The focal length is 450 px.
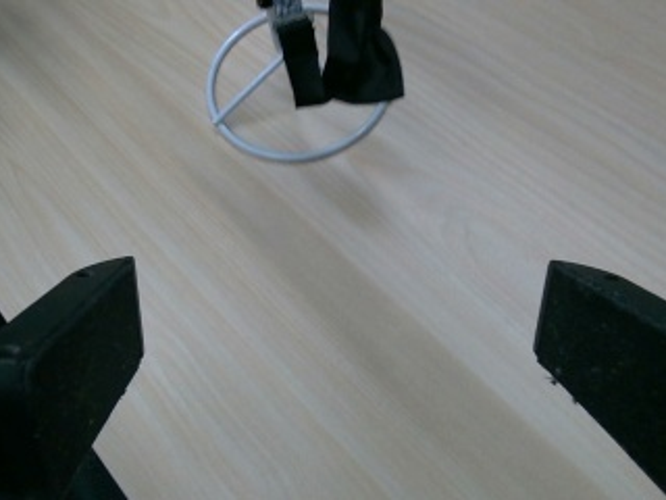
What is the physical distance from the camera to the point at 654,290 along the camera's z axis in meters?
0.269

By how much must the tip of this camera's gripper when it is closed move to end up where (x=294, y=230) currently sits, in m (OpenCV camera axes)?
(-0.026, -0.019, 0.182)

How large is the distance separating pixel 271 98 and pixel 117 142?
12.0cm

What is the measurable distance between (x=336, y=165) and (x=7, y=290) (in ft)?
0.792

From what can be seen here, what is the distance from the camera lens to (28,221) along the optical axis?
12.20 inches

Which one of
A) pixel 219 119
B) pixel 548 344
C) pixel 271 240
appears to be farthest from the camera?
pixel 219 119

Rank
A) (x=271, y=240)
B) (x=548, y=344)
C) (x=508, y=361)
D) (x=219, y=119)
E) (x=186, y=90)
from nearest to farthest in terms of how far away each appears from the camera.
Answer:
(x=548, y=344), (x=508, y=361), (x=271, y=240), (x=219, y=119), (x=186, y=90)

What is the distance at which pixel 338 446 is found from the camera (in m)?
0.251

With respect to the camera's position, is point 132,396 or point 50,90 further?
point 50,90

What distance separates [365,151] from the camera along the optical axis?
1.015 ft

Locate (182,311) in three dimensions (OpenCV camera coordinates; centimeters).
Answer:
(-9.6, 3.9, 28.1)

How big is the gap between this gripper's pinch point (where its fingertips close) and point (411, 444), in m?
0.175

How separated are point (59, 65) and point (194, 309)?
247mm

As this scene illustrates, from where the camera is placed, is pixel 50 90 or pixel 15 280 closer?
pixel 15 280

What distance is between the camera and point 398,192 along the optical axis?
0.977ft

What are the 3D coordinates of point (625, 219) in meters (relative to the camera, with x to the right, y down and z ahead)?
(0.174, -0.018, 0.283)

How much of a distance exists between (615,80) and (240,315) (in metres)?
0.291

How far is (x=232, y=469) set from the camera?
0.819ft

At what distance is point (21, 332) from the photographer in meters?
0.061

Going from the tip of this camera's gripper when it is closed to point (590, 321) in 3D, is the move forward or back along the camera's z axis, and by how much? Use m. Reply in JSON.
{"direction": "back", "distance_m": 0.031}

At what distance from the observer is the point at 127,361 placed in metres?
0.083

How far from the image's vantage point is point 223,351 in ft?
0.890

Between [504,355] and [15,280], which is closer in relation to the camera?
[504,355]

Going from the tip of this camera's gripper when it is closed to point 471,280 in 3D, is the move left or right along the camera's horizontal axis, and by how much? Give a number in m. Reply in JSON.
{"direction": "right", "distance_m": 0.082}

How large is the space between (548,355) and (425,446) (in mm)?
178

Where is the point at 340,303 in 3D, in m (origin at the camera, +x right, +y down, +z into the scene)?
(0.004, 0.032, 0.277)

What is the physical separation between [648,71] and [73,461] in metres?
0.381
